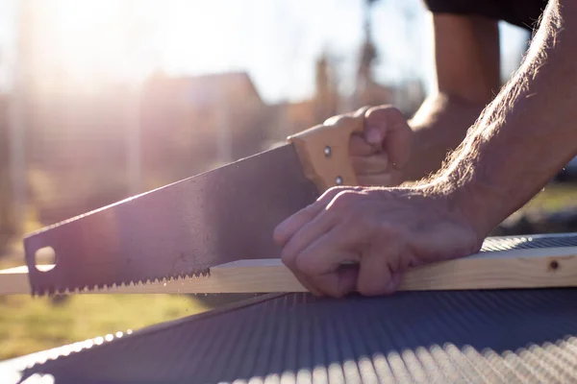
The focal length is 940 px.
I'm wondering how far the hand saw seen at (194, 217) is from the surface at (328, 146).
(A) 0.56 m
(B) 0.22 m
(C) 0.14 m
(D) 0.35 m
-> (B)
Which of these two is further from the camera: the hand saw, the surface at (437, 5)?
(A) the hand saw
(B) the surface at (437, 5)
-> (B)
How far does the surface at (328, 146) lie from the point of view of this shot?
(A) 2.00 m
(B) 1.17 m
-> (B)
